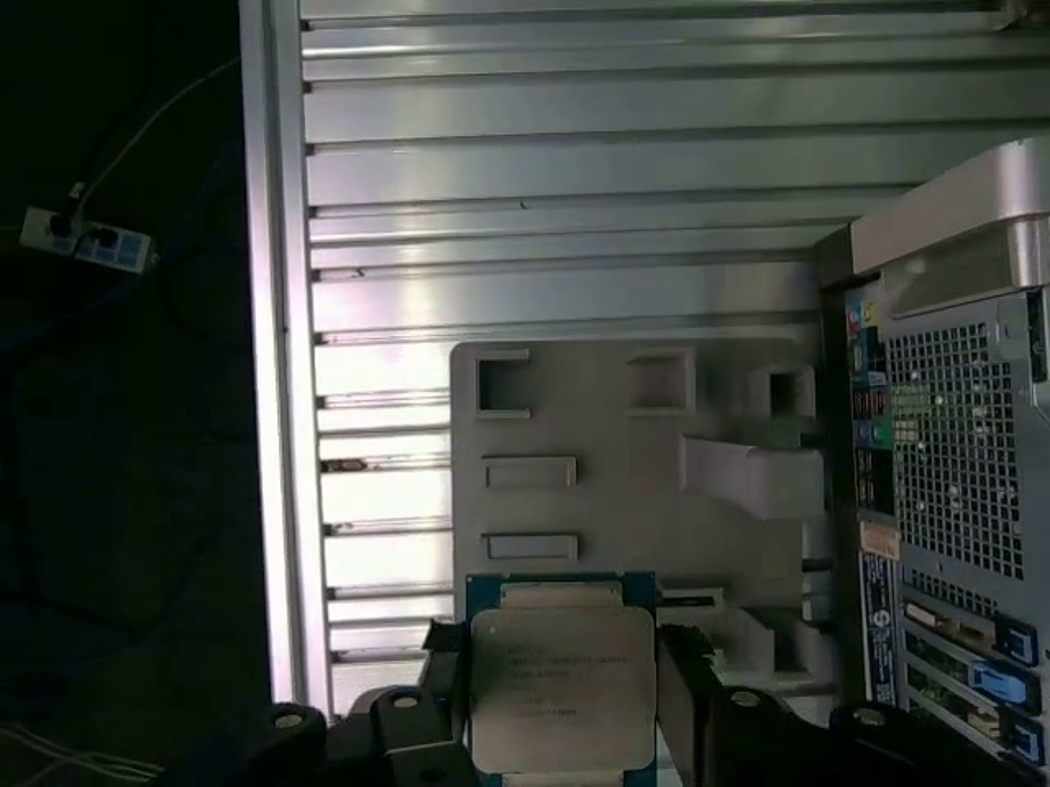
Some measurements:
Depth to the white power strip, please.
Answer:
1197 mm
